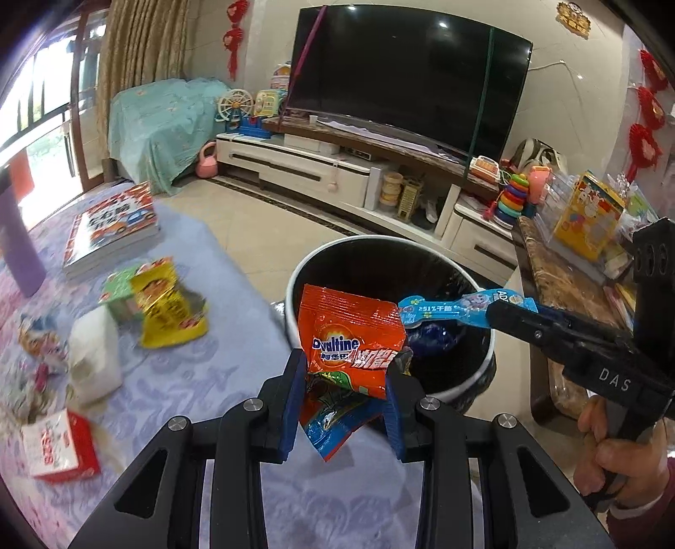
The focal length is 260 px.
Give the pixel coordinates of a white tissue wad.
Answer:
[93, 355]

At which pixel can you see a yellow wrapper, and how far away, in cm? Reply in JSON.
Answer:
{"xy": [169, 309], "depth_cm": 15.6}

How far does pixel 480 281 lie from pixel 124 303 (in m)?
1.19

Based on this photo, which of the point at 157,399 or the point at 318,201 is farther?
the point at 318,201

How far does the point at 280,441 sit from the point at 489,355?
201 millimetres

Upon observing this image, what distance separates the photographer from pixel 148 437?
121 millimetres

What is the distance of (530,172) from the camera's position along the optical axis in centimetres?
79.1

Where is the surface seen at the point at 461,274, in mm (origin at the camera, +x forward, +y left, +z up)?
(266, -132, 19)

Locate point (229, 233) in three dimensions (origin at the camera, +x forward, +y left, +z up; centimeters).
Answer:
(110.1, 51.0, 26.4)

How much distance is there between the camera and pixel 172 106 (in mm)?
1120

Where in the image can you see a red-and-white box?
(60,444)

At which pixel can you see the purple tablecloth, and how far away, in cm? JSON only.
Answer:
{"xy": [203, 381], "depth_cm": 16.1}

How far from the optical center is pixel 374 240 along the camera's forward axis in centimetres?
28.5

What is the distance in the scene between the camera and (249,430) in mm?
68

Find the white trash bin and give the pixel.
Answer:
(296, 271)

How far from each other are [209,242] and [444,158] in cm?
105.7

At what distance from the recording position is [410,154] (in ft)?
3.13

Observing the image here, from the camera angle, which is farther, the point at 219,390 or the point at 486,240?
the point at 486,240

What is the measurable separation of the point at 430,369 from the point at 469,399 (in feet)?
0.23

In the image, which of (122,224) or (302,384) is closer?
(302,384)

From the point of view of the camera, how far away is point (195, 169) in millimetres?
1418

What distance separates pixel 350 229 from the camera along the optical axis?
48.10 inches

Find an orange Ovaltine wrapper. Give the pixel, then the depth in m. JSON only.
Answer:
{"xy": [353, 338], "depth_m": 0.117}
